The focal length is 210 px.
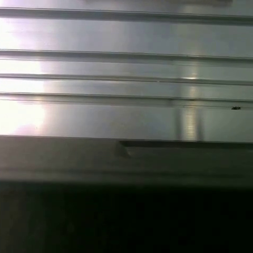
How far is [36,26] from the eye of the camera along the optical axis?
191 millimetres

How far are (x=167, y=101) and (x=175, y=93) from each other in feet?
0.03

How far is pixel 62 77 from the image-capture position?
19.6 cm

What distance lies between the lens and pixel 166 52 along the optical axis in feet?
0.64

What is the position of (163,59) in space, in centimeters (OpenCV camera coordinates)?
(3.4, -6.2, 19.8)

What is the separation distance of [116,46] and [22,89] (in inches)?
3.86

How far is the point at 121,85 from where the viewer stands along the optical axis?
19.9 cm

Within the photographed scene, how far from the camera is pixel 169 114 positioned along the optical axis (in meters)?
0.21

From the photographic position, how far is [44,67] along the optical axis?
194 millimetres

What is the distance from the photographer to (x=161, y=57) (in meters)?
0.20

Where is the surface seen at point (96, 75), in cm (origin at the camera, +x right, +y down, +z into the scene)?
(-2.9, -4.8, 19.7)

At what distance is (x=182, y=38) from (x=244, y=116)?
0.10 meters

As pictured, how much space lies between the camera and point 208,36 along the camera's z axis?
0.649 feet

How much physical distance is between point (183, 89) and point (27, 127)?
155 millimetres
